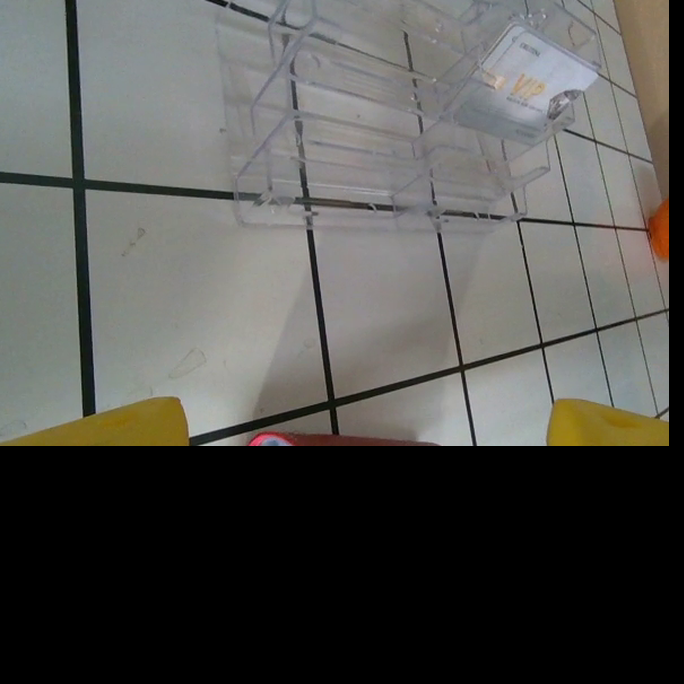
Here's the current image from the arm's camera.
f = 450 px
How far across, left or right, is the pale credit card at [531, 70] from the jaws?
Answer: 88 millimetres to the right or so.
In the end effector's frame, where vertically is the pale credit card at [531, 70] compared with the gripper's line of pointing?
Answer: 57 millimetres up in the tool frame.
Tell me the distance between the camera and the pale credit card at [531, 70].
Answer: 235 millimetres.
